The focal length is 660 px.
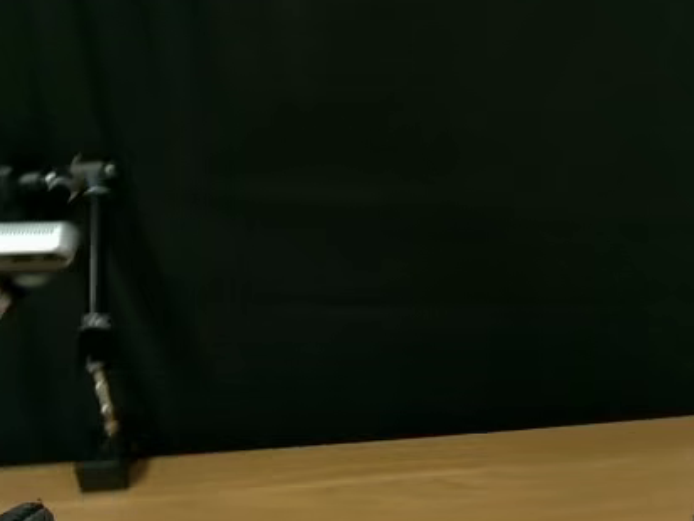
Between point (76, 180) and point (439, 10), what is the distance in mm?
402

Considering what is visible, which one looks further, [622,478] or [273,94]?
[273,94]

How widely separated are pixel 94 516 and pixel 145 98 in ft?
1.320

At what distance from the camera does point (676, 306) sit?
73.7 cm

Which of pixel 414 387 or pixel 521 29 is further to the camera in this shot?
pixel 414 387

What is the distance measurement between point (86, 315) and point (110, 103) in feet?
0.692

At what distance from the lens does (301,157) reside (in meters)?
0.683

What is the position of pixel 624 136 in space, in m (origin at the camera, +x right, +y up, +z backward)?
(0.288, 0.128, -0.675)

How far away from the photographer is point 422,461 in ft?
2.068

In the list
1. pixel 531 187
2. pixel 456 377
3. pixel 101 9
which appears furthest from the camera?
pixel 456 377

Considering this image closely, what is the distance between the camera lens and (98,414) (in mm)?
745

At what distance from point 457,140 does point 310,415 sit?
0.366 meters

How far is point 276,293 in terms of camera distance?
73.3cm

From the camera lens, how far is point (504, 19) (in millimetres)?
638

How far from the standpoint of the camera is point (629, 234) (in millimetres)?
709

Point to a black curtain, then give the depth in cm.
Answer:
[516,148], 68.0 cm

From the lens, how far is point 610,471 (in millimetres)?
600

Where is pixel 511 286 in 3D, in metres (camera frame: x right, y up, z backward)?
(0.186, -0.030, -0.729)
